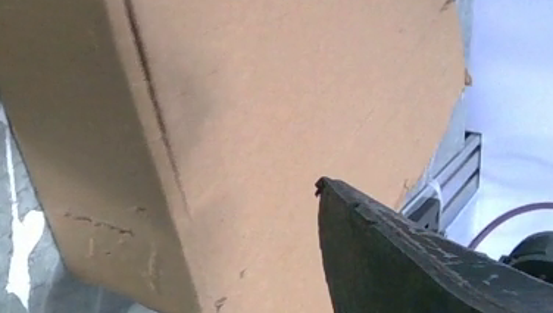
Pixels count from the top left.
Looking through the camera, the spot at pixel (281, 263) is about 0.227 metres away.
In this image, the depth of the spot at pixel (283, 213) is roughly 0.223 metres.
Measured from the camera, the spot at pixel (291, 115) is 0.221 metres away.
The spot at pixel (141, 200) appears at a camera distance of 0.175 metres.
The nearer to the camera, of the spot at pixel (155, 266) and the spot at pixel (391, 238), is the spot at pixel (391, 238).
